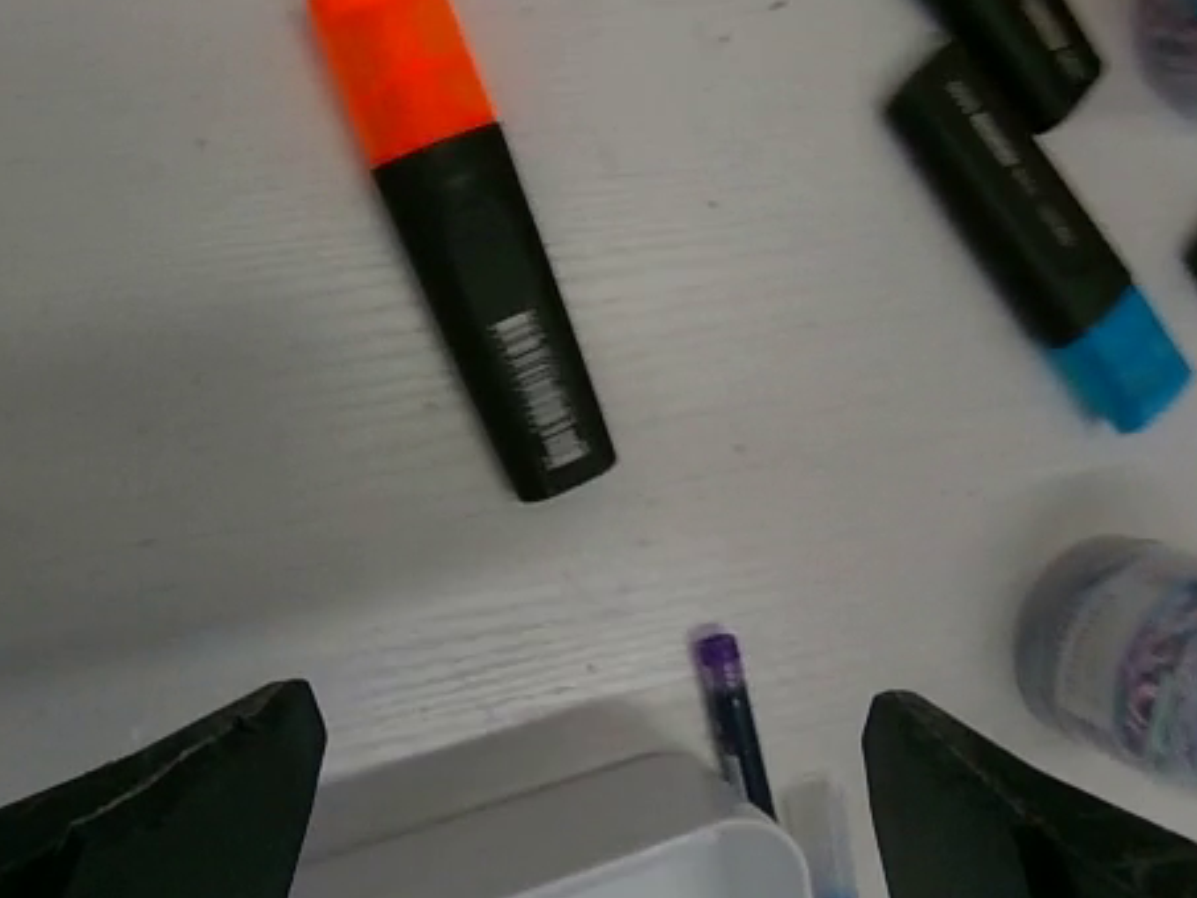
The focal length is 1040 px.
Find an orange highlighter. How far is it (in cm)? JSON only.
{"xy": [389, 33], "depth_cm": 19.0}
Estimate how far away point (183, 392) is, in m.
0.205
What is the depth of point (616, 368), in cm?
23.1
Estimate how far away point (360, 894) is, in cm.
21.2
